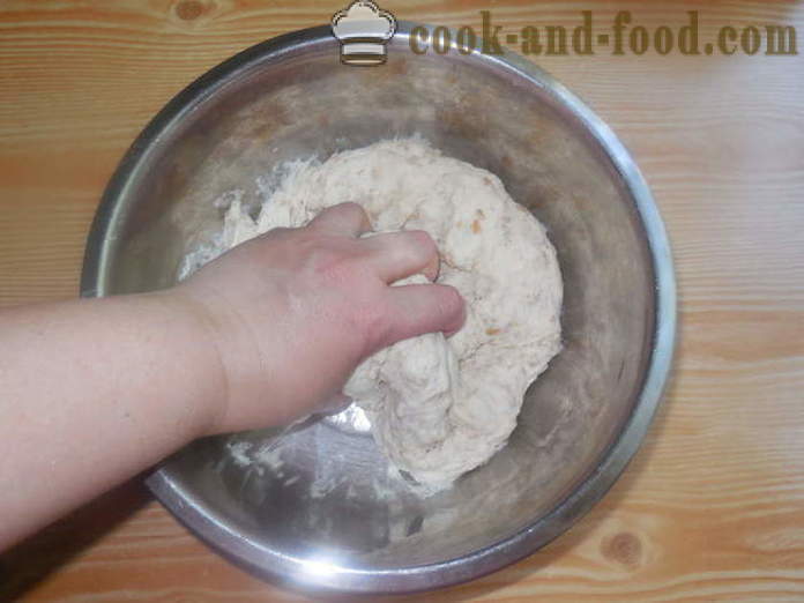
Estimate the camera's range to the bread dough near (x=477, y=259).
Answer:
I'd estimate 0.555 metres.
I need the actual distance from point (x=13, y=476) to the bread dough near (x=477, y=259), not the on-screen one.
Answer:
Just about 0.257 metres.
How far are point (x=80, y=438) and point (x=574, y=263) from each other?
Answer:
Roughly 0.266 metres.
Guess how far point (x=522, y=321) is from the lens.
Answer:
0.552 metres from the camera.
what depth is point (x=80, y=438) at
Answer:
Somewhere near 0.403 metres.
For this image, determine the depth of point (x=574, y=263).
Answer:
Around 0.553 metres.
